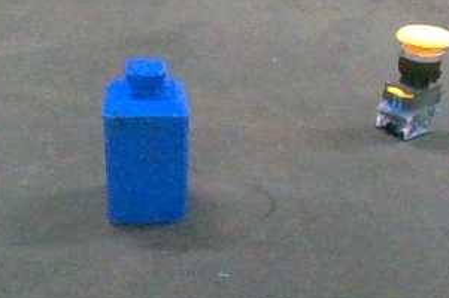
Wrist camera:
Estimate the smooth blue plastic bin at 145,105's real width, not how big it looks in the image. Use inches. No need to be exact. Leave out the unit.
2

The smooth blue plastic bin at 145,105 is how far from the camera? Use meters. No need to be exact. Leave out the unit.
0.33

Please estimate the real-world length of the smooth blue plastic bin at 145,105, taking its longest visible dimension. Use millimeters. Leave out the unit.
95

